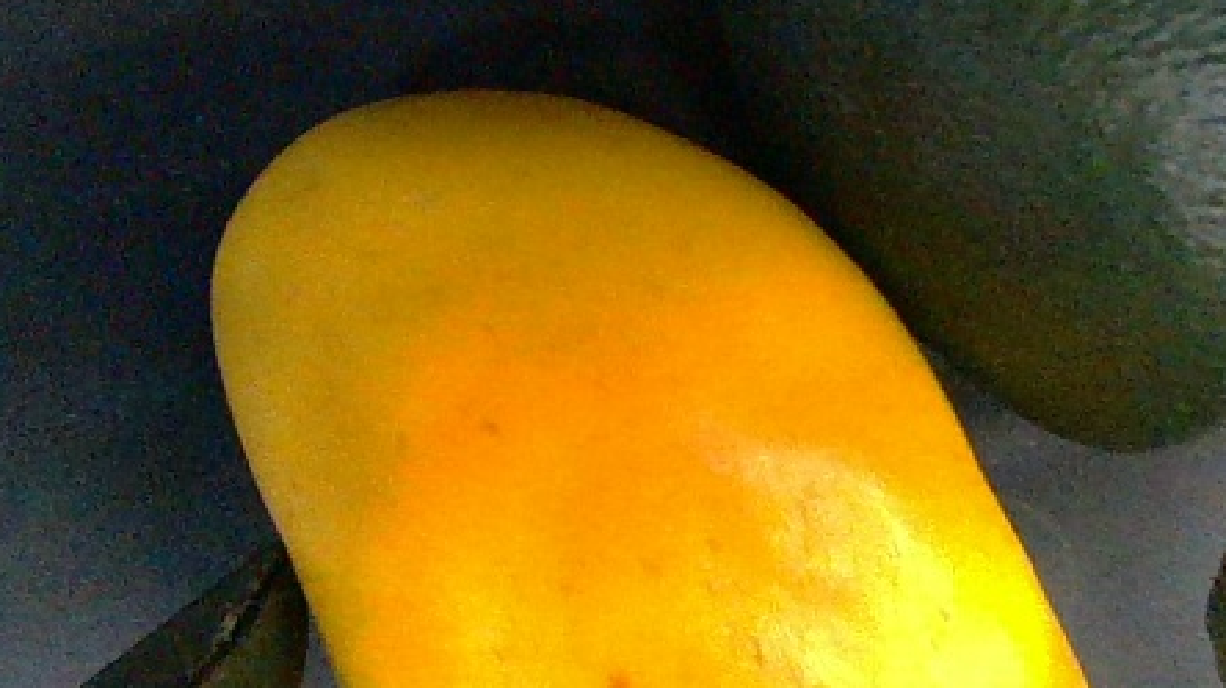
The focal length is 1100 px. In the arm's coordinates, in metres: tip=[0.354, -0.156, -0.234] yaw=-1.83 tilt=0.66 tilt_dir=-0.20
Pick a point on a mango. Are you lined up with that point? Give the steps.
Mango: at (672, 675)
Going straight down, the gripper lands at: (729, 572)
Offset right in the image ~ -0.005 m
Offset up in the image ~ -0.005 m
Image right, in the arm's axes = (cos(yaw), sin(yaw)) = (cos(-1.83), sin(-1.83)) = (-0.256, -0.967)
Image up, in the arm's axes = (-sin(yaw), cos(yaw)) = (0.967, -0.256)
Move = offset right * image right + offset up * image up = -0.005 * (-0.256, -0.967) + (-0.005) * (0.967, -0.256) = (-0.004, 0.006) m
Goal = tip + move = (0.354, -0.156) + (-0.004, 0.006) = (0.350, -0.150) m
Length of the move = sqrt((-0.004)**2 + 0.006**2) = 0.007 m
Lined up (within 0.02 m)? 0.007 < 0.02, so yes
